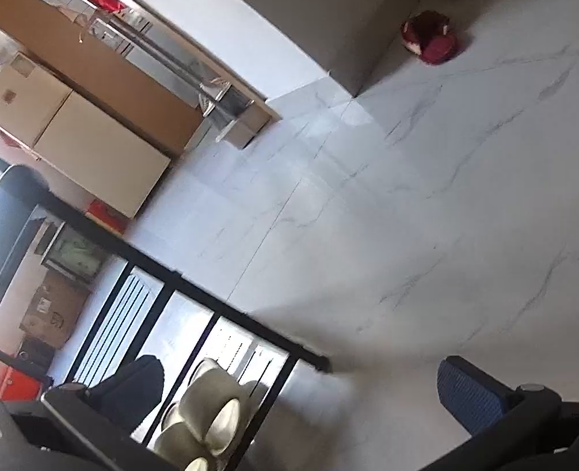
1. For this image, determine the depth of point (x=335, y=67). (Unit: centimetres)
approximately 104.8 cm
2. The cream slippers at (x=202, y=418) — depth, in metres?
approximately 0.567 m
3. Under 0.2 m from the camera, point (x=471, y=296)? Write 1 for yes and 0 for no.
0
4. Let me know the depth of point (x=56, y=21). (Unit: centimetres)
approximately 229.5 cm
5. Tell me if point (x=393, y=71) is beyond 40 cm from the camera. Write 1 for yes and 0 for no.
1
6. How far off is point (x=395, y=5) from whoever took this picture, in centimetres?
approximately 110.4 cm
